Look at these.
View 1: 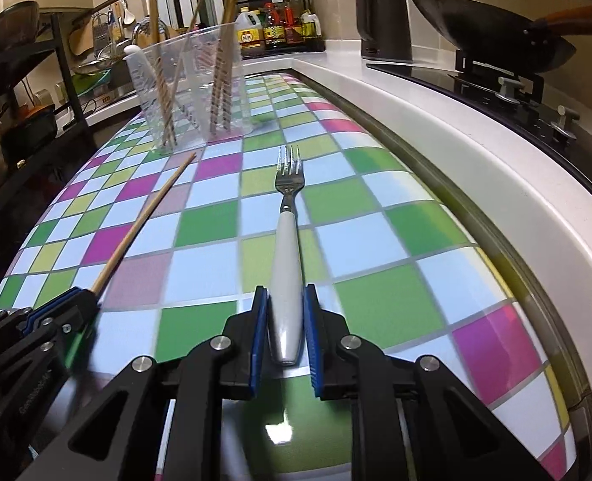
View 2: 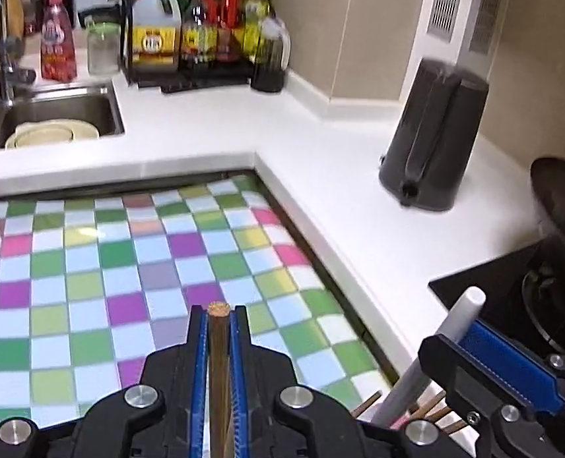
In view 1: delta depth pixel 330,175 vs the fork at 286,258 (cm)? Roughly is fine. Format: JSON {"result_cm": 7}
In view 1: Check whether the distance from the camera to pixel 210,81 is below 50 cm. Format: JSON {"result": true}
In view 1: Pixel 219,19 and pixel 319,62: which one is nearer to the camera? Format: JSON {"result": "pixel 319,62"}
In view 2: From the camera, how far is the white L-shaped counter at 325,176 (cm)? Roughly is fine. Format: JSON {"result_cm": 72}
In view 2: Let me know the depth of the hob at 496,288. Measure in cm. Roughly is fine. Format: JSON {"result_cm": 55}
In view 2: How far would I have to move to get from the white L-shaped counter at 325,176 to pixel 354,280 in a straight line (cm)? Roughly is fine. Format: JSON {"result_cm": 26}
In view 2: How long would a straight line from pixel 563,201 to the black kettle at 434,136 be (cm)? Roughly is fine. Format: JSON {"result_cm": 26}
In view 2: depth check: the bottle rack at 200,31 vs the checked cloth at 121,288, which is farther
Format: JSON {"result": "bottle rack"}
